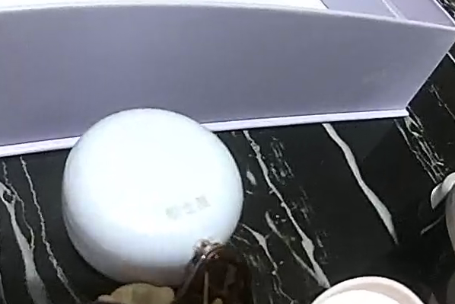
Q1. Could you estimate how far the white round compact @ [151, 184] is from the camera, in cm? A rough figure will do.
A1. 12 cm

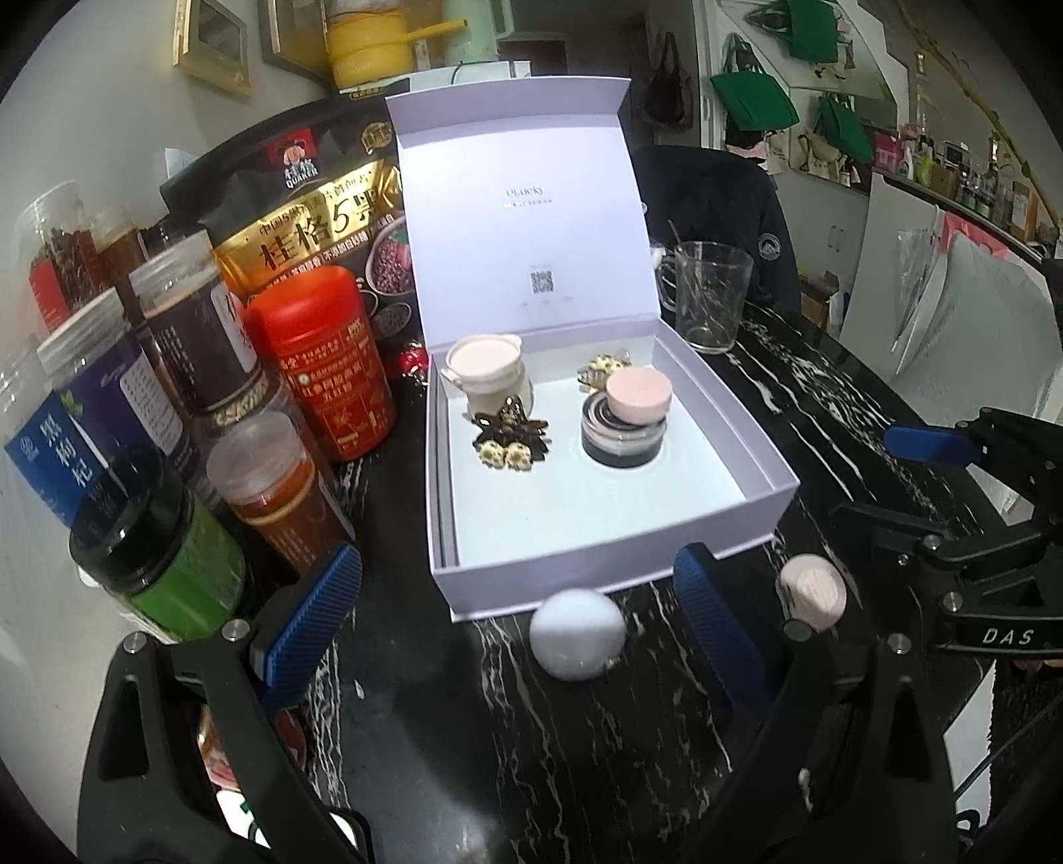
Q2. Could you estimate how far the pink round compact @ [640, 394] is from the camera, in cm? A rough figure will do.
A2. 29 cm

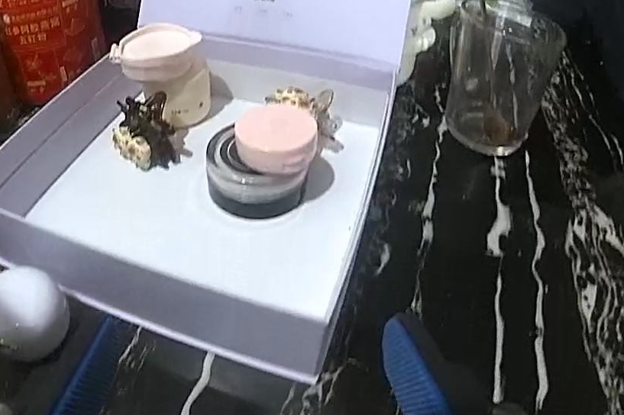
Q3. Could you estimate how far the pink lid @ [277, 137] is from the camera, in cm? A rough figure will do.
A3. 27 cm

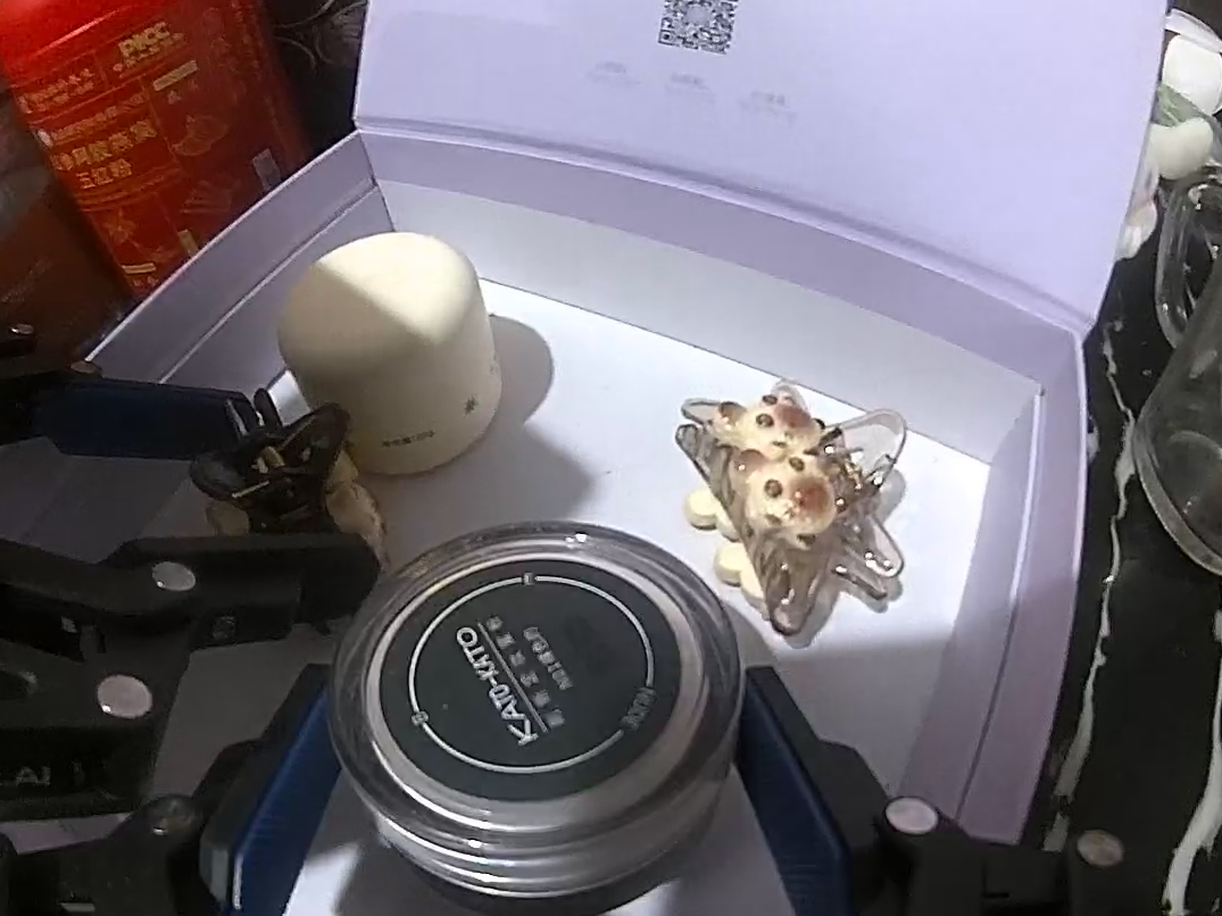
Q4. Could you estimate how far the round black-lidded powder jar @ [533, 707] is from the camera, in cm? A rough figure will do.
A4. 10 cm

